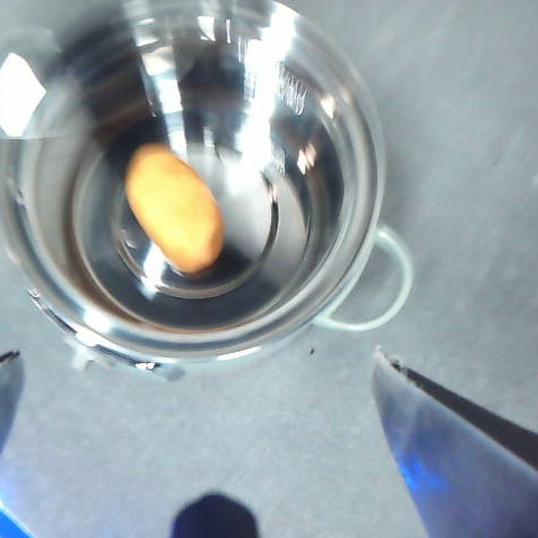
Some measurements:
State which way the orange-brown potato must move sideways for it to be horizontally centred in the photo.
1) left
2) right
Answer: 2) right
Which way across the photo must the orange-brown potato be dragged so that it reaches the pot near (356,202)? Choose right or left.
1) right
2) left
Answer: 1) right
